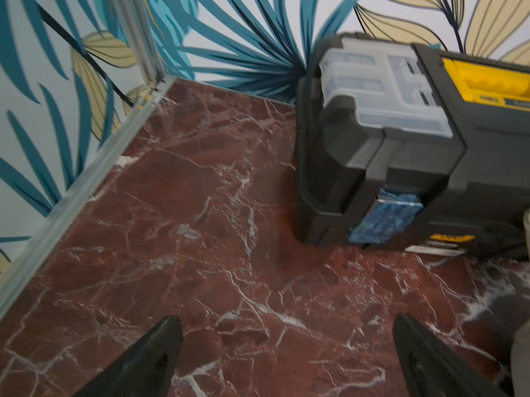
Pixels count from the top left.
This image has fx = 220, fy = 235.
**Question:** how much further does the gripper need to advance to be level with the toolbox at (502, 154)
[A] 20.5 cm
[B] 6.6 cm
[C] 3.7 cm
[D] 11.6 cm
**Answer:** D

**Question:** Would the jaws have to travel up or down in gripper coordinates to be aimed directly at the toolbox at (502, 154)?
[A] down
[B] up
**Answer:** B

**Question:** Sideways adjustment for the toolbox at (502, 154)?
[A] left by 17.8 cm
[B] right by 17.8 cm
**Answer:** B

